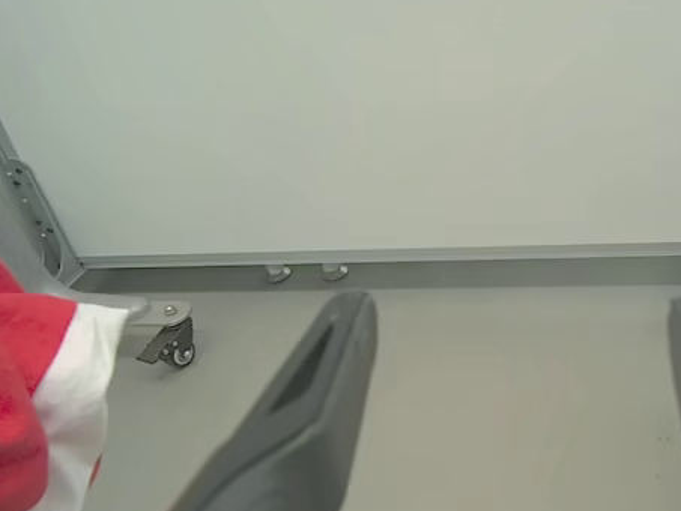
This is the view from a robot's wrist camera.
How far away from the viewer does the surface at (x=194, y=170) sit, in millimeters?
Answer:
1010 mm
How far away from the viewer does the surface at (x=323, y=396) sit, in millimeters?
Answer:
93 mm
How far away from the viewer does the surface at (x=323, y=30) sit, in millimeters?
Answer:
845 mm
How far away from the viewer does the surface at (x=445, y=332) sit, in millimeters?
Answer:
943 mm
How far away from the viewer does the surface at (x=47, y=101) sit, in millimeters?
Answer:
1016 mm
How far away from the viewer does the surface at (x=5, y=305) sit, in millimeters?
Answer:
241 mm
